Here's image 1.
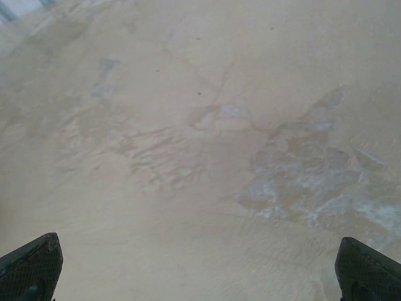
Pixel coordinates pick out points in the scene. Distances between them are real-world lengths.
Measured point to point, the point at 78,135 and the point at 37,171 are 5.8 cm apart.
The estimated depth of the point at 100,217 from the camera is 24.2 cm.
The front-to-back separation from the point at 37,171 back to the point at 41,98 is 5.6 cm.
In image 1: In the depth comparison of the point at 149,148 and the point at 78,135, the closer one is the point at 149,148.
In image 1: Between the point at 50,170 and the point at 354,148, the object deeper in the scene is the point at 50,170.
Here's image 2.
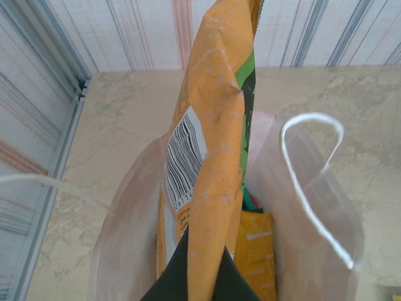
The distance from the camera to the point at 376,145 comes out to 48.2 cm.
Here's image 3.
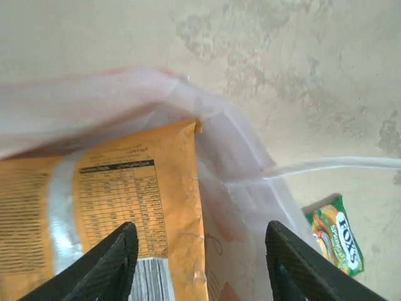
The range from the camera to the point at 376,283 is 45.9 cm.
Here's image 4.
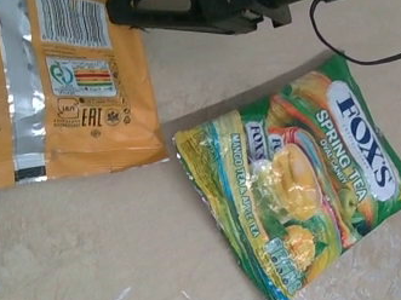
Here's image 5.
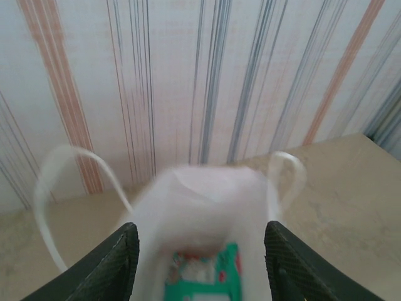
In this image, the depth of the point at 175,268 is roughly 41.3 cm.
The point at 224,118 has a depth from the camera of 56.6 cm.
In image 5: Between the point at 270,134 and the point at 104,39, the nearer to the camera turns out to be the point at 104,39.
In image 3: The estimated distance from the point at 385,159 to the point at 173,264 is 56.9 cm.
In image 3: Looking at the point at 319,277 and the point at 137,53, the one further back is the point at 137,53.
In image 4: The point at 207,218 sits 31.8 cm from the camera.
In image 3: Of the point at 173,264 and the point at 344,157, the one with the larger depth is the point at 344,157.
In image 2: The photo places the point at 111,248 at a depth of 20.8 cm.
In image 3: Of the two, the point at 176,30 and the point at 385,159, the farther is the point at 385,159.
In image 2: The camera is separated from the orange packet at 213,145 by 9.1 cm.
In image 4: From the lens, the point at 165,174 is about 31.4 cm away.
